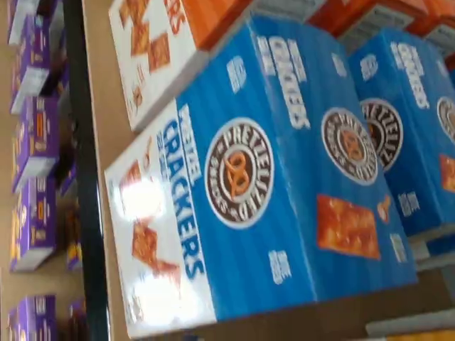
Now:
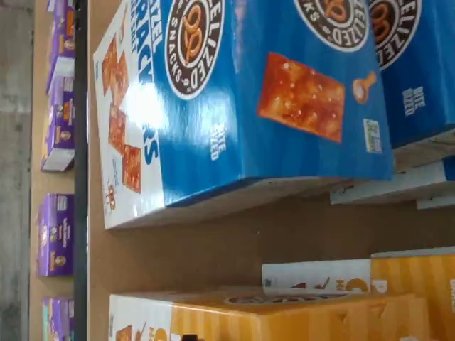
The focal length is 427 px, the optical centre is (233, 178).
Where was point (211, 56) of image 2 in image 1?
[262, 196]
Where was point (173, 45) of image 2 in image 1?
[214, 181]
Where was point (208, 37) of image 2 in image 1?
[257, 180]
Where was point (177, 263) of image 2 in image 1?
out of view
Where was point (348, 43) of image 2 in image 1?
[368, 176]
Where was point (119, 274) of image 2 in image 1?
out of view
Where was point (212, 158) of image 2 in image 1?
[276, 282]
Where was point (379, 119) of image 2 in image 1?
[400, 234]
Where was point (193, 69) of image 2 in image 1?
[242, 204]
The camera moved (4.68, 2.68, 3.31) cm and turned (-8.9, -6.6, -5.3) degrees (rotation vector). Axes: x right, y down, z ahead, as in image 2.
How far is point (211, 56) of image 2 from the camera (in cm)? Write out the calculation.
Same point in image 1: (262, 196)
Lens distortion: small
Corrected for the turn = (262, 196) rotated by (8.9, 6.6, 5.3) degrees = (314, 134)
Shift in x = 314 - 211 = 103 px
Pixels from centre = 314 - 233 = 81 px
Depth = (focal length · move right - pixels from centre · move ahead) / shift = (427 · 4.68 - 81 · 3.31) / 103 = (1998.36 - 268.11) / 103 = 1730.25 / 103 = 16.8 cm
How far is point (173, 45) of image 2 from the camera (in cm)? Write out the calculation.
Same point in image 1: (214, 181)
Lens distortion: small
Corrected for the turn = (214, 181) rotated by (8.9, 6.6, 5.3) degrees = (266, 115)
Shift in x = 266 - 173 = 93 px
Pixels from centre = 266 - 233 = 33 px
Depth = (focal length · move right - pixels from centre · move ahead) / shift = (427 · 4.68 - 33 · 3.31) / 93 = (1998.36 - 109.23) / 93 = 1889.13 / 93 = 20.3 cm
